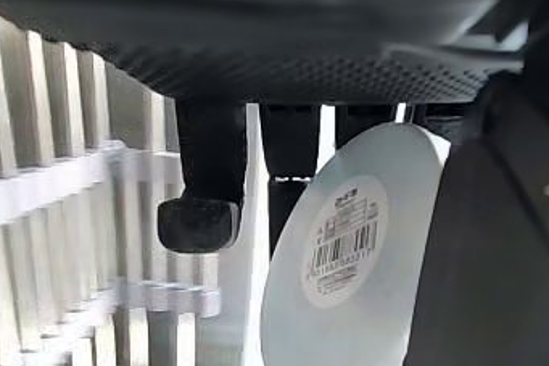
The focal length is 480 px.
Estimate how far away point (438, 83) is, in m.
0.084
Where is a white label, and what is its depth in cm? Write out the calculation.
Location: (363, 234)
Edge pixels: (319, 306), (371, 176)
Apparent size = sqrt((371 - 319)^2 + (306 - 176)^2) = 140 px
Physical size ≈ 2.9 cm
Depth = focal length * physical size / apparent size = 480 * 2.9 / 140 = 9.9 cm
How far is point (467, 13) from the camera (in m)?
0.050
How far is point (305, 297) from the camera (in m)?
0.105
